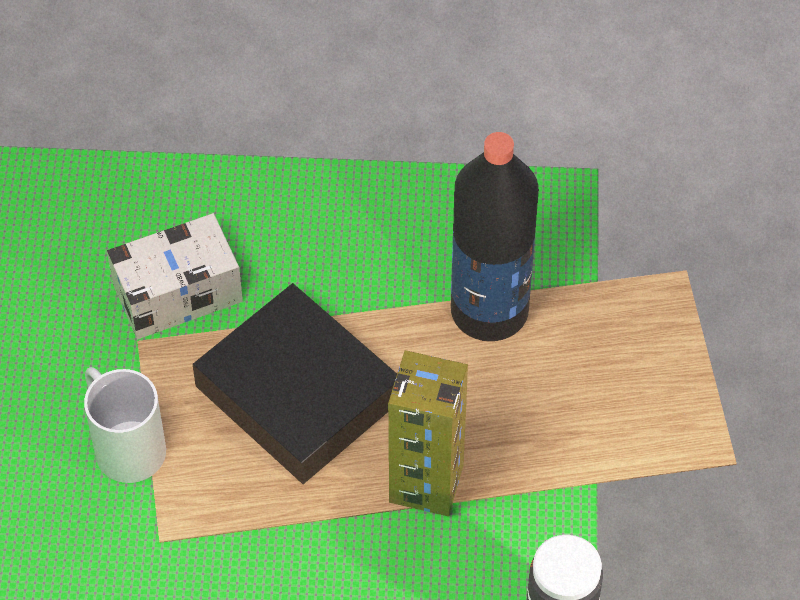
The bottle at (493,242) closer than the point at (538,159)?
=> Yes
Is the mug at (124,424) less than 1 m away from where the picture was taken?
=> No
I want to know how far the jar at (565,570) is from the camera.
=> Estimated at 2.38 m.
